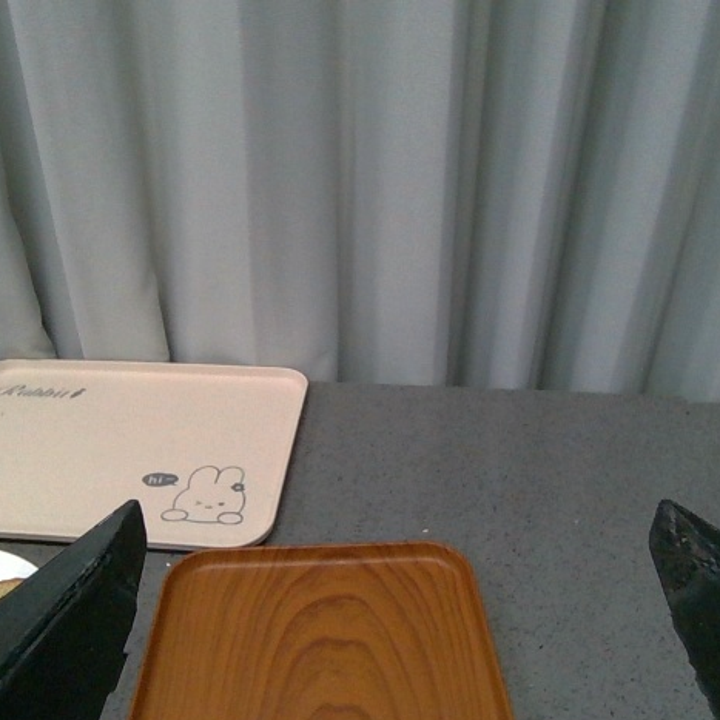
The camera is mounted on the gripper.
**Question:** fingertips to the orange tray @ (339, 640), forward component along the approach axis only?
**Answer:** 18.5 cm

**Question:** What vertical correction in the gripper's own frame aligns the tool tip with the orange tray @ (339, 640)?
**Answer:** 28.1 cm down

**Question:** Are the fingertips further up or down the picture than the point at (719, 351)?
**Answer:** down

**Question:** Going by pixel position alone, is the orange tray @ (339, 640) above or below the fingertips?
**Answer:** below

